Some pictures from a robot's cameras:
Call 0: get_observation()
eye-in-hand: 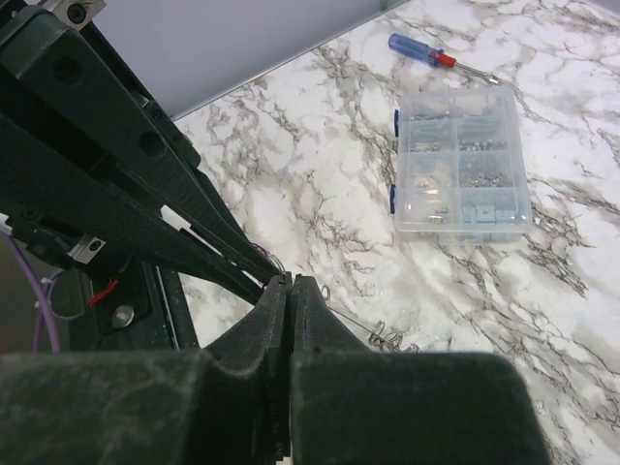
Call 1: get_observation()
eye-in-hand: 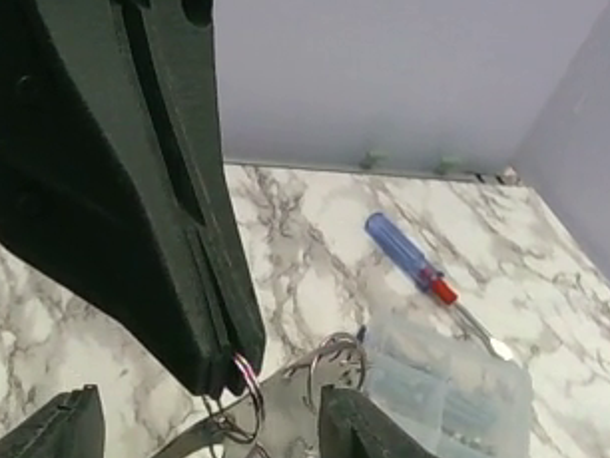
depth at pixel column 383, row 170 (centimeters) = 90.9
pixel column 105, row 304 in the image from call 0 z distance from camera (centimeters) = 48.5
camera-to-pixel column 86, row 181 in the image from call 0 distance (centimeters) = 12.4
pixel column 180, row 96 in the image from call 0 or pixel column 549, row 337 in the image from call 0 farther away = pixel column 180, row 96 in the image from call 0
